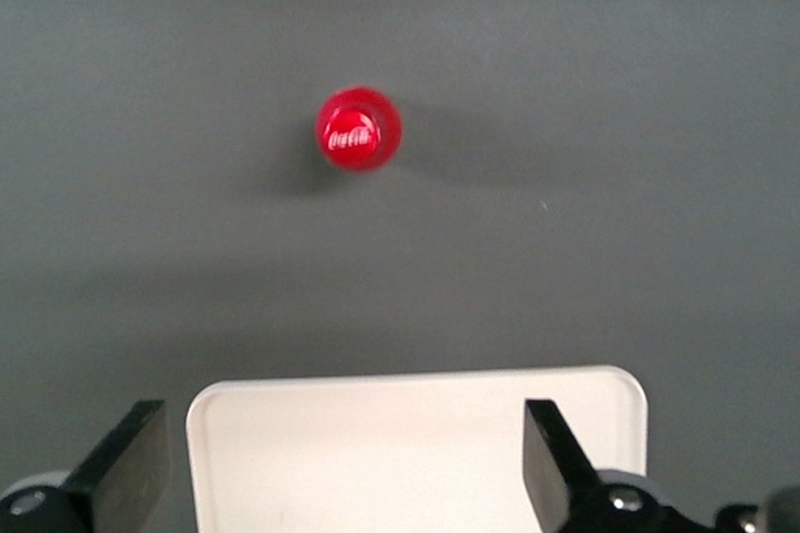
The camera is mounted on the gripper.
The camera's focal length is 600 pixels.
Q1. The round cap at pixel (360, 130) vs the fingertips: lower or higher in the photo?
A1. In the photo, the round cap at pixel (360, 130) appears higher than the fingertips.

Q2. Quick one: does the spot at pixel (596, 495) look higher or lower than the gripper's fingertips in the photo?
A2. In the photo, the spot at pixel (596, 495) appears lower than the gripper's fingertips.

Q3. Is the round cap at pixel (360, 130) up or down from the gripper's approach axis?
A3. You'd move up.

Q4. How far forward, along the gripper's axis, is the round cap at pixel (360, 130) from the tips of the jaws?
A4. It's 155 mm.

